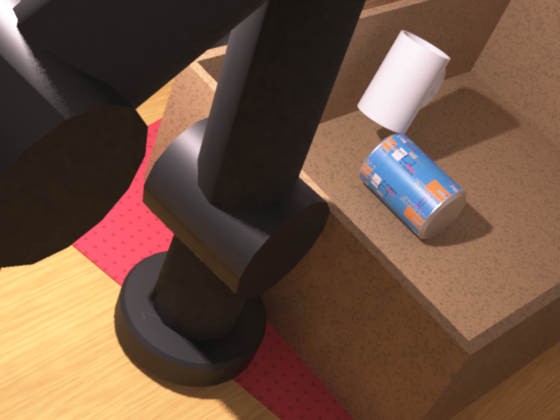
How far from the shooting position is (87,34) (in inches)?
19.95

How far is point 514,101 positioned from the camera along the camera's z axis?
4.633 feet

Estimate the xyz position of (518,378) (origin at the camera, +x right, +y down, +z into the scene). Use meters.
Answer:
(0.253, 0.179, 1.056)

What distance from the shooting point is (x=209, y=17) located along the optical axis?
21.15 inches

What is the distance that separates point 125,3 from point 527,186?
2.893ft

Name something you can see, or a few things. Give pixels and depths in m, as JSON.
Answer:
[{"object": "can", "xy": [412, 185], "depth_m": 1.120}]

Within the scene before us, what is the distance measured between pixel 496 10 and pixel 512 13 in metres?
0.03

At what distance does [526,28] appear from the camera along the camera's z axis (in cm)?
136.3

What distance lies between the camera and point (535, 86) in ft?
4.53

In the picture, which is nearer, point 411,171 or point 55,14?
point 55,14

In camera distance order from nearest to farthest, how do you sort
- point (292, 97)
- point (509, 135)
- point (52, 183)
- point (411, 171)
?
1. point (52, 183)
2. point (292, 97)
3. point (411, 171)
4. point (509, 135)

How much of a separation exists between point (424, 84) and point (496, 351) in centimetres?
36.8

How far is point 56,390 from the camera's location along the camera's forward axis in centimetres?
86.8

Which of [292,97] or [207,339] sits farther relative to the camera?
[207,339]

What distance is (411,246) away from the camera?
3.743 ft

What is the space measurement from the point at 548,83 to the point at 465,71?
12.7cm

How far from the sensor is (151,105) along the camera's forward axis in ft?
3.86

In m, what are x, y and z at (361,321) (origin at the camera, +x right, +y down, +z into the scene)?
(0.074, 0.100, 0.896)
